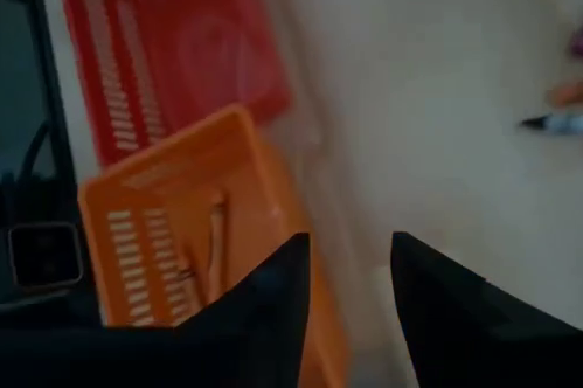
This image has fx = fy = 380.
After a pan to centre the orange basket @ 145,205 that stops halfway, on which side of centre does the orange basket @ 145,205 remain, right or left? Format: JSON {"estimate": "left"}
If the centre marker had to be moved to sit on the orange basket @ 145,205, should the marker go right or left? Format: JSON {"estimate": "left"}
